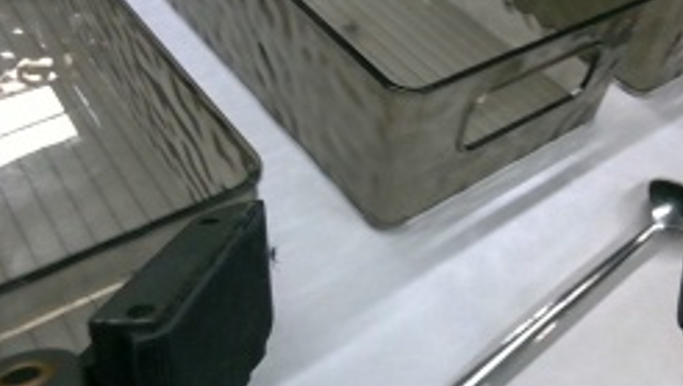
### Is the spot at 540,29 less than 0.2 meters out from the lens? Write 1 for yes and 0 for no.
0

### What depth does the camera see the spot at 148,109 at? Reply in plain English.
It's 0.253 meters away.

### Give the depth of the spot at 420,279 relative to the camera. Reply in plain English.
Somewhere near 0.241 meters.

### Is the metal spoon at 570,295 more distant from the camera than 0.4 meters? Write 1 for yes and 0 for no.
0

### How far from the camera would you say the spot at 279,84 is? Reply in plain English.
The camera is 0.276 meters from the spot at 279,84.

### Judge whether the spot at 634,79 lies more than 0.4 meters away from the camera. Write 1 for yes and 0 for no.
0

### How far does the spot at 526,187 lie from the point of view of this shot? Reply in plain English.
Maybe 0.276 meters.

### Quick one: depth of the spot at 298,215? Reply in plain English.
About 0.261 meters from the camera.

